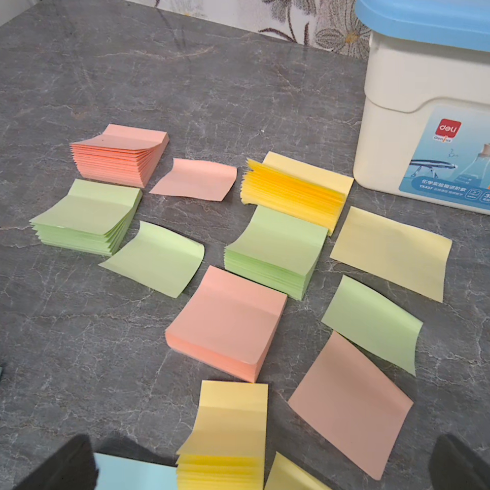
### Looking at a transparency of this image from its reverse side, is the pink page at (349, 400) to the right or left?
left

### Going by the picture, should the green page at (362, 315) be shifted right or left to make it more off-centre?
right

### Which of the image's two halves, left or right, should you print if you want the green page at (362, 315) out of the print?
left

